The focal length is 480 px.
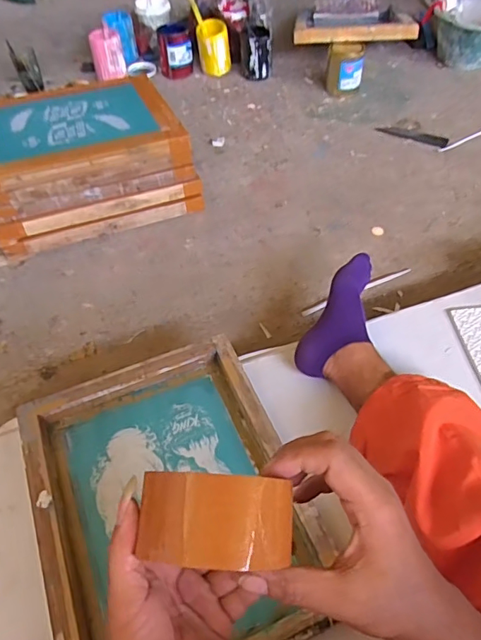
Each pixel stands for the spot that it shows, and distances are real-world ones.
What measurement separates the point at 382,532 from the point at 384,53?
167.5cm

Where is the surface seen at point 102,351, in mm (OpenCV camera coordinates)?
(-270, 61, 944)

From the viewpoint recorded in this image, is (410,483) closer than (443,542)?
No

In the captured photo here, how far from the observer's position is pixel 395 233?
3.650 feet

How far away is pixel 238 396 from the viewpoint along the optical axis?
76.9cm

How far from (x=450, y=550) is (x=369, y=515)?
1.000 feet

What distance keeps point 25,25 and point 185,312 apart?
4.642 feet

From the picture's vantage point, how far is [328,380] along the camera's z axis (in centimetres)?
78.9

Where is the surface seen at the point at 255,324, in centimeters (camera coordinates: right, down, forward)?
(3.0, 0.9, 98.0)

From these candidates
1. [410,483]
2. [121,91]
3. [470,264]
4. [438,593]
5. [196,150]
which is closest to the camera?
[438,593]

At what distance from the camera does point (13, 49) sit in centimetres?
137.3

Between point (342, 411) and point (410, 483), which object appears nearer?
point (410, 483)

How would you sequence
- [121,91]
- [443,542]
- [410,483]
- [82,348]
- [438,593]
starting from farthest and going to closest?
[121,91]
[82,348]
[410,483]
[443,542]
[438,593]

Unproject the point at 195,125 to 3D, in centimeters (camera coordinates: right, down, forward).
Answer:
(-13.0, -55.9, 139.1)

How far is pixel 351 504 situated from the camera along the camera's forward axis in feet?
0.962

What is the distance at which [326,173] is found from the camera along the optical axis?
126.8 cm

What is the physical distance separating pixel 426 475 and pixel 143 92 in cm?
102.5

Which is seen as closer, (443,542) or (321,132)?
(443,542)

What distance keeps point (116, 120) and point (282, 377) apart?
0.690 m

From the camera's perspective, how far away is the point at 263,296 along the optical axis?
1.023 m

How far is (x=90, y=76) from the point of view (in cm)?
154.4

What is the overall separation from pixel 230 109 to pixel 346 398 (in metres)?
1.029

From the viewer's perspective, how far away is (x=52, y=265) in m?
1.074
